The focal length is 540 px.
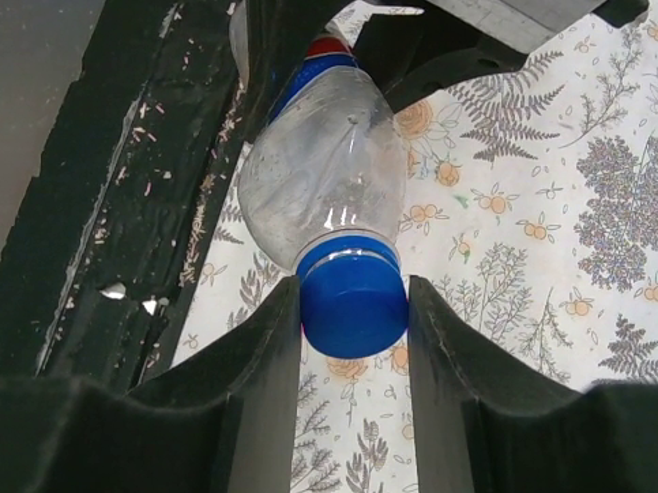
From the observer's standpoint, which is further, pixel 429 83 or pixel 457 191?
pixel 457 191

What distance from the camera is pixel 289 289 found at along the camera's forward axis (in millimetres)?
129

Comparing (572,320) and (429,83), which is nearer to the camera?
(429,83)

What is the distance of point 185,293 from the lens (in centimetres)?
39.1

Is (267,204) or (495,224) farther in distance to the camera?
(495,224)

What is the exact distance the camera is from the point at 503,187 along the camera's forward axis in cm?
39.3

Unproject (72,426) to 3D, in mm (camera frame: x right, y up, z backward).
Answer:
(-16, -11, -34)

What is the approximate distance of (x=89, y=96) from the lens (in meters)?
0.418

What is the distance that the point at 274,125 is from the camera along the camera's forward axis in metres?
0.190

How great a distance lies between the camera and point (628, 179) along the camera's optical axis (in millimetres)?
392

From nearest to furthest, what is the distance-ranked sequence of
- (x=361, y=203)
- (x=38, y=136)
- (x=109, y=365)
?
(x=361, y=203)
(x=109, y=365)
(x=38, y=136)

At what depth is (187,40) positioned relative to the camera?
42.9 centimetres

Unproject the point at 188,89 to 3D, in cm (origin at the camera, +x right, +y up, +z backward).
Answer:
(-11.0, 12.4, -42.1)

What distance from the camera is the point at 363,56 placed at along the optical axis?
236 mm

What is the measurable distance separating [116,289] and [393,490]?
0.234m

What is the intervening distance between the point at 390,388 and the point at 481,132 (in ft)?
0.664

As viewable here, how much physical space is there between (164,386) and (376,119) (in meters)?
0.129

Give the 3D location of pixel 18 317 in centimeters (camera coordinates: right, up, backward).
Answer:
(-21.4, -4.9, -38.4)

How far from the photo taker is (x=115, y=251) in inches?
15.57

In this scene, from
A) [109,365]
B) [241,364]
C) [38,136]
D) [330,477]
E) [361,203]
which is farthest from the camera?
[38,136]

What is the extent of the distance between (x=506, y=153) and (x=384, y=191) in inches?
10.30

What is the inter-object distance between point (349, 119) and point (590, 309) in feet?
0.917

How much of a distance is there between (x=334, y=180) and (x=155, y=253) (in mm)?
263
